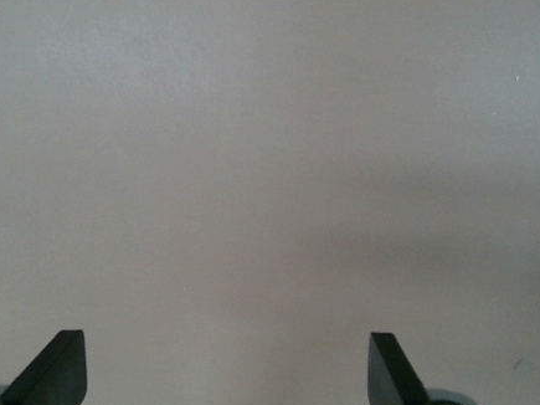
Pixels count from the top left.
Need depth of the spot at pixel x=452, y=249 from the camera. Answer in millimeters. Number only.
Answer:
640
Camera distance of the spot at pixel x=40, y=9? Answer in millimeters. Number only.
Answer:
593
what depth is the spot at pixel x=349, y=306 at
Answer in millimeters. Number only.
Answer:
659
